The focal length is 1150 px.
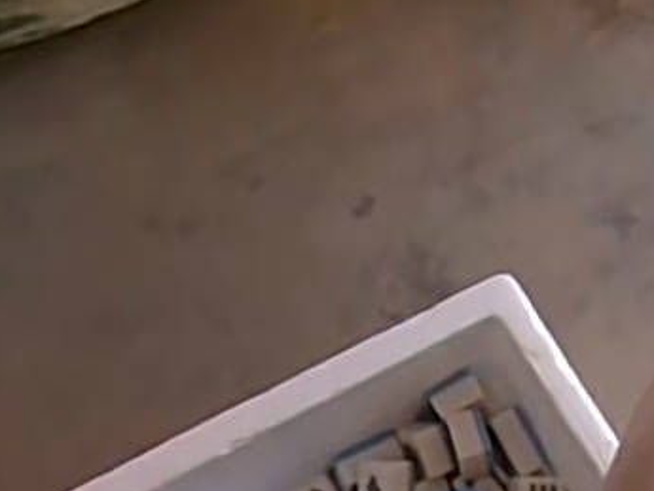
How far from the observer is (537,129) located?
903mm

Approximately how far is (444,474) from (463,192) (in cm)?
27.0

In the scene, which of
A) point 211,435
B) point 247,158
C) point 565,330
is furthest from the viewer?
point 247,158

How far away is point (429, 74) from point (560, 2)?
13.1cm

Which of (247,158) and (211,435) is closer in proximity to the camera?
(211,435)

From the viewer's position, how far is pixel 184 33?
0.965 m

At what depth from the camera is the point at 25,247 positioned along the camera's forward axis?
35.71 inches

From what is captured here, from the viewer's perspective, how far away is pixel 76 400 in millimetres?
860

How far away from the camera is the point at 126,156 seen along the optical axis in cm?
93.1

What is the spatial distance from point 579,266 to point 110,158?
0.365m

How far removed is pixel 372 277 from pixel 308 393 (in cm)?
25.5

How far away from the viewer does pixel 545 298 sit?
33.21 inches

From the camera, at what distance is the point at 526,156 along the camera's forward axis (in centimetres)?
89.4

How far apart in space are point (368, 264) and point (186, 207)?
14.7 centimetres

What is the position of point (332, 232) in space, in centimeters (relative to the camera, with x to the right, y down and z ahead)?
(0.6, -1.0, 88.7)

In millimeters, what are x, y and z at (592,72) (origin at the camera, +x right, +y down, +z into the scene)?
(212, -140, 918)

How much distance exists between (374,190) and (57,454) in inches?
11.60

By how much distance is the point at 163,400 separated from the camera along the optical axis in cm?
84.7

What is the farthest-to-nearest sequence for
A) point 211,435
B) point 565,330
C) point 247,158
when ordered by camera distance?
1. point 247,158
2. point 565,330
3. point 211,435

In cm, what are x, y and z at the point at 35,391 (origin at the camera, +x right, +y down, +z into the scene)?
(-20.2, 10.5, 86.6)

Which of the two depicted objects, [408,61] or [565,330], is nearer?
[565,330]

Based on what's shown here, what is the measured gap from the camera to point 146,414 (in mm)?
845

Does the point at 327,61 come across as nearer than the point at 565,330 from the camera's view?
No
